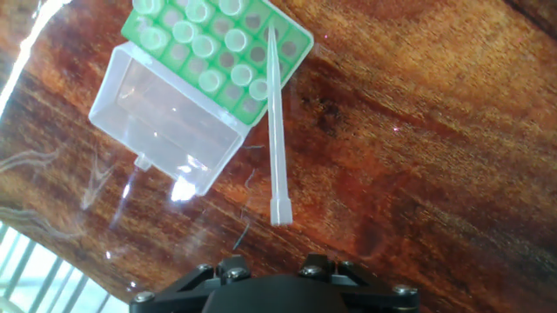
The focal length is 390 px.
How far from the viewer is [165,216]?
0.49 metres

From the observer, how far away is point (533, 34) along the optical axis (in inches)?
15.92

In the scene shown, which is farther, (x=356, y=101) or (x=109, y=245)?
(x=109, y=245)

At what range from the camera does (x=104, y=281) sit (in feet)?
1.69

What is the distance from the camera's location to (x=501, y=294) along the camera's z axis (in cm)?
49.1

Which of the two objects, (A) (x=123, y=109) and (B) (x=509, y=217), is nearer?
(A) (x=123, y=109)

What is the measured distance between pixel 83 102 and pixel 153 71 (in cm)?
19.0

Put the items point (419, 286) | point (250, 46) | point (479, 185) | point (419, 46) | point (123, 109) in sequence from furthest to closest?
point (419, 286), point (479, 185), point (419, 46), point (123, 109), point (250, 46)

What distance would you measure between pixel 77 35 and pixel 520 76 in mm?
479

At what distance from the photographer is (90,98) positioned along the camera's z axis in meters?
0.45

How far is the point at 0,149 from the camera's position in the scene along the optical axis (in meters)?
0.47

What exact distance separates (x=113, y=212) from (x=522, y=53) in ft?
1.63

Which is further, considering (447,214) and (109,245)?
(109,245)

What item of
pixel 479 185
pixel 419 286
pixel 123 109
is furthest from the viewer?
pixel 419 286

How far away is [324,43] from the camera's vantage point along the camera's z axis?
0.42 meters

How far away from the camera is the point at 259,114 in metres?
0.31

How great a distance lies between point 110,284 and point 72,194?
12.9cm

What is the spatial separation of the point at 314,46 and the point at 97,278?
0.40 meters

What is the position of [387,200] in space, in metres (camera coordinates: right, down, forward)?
(0.126, 0.056, 0.465)

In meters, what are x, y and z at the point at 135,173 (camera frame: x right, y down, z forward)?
(-0.175, 0.025, 0.473)

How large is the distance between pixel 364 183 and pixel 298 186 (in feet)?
0.25

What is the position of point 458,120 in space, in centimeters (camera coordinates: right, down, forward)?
(19.5, -3.6, 43.4)

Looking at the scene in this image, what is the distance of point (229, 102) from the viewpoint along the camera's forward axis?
304 mm
